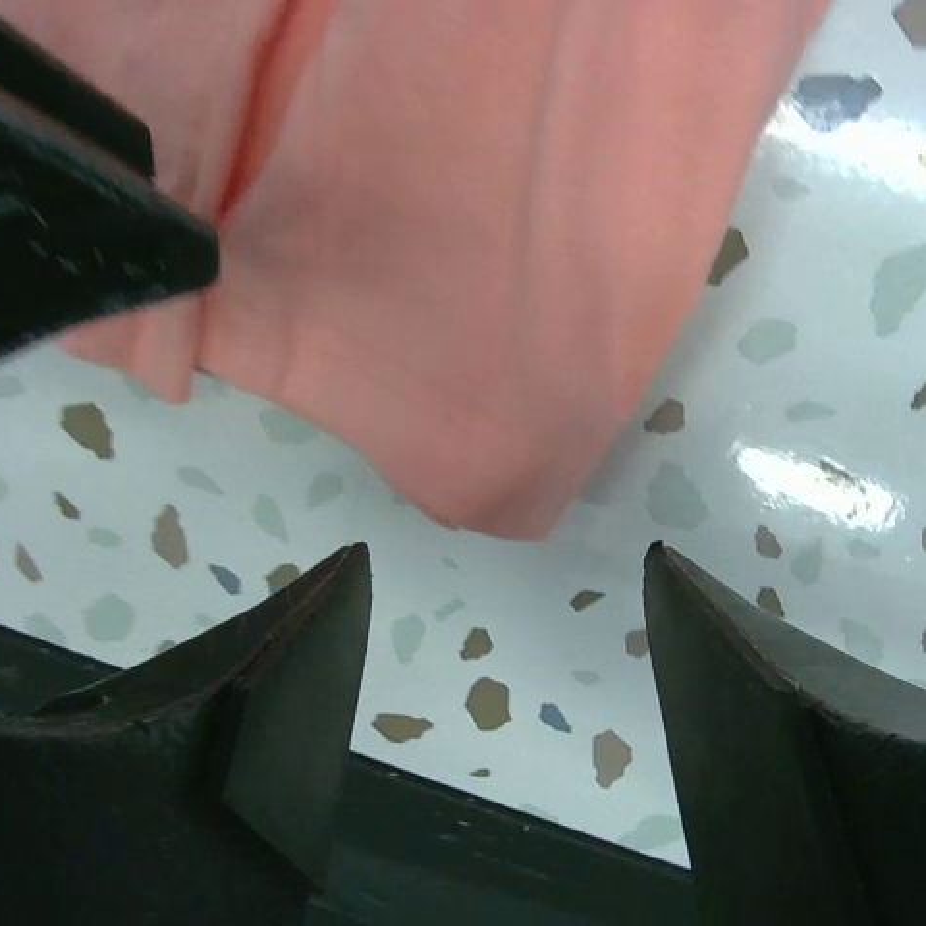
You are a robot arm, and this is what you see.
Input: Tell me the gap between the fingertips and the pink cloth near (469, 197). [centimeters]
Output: Approximately 9.0 centimetres
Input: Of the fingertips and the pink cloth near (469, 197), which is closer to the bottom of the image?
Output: The fingertips
